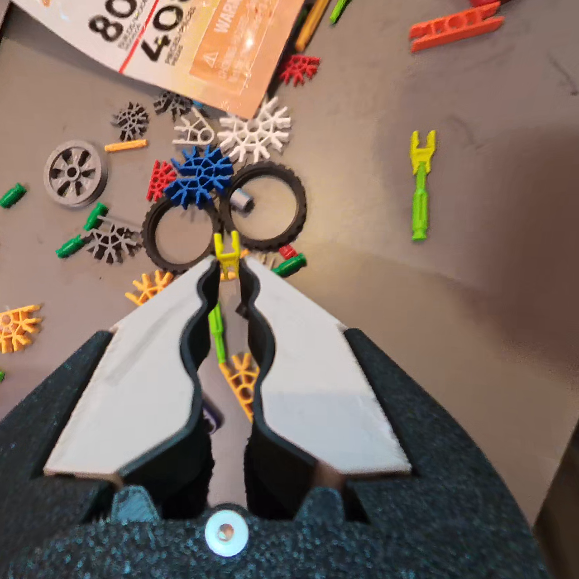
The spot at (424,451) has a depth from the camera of 7.0 cm.
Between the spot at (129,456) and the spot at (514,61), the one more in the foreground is the spot at (129,456).
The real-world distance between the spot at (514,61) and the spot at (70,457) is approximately 23.4 cm.
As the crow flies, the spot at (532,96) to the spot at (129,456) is 21.9 cm.
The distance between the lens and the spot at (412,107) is 19.1 cm.
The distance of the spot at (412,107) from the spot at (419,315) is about 10.0 cm.
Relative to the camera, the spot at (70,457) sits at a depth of 5.9 cm.
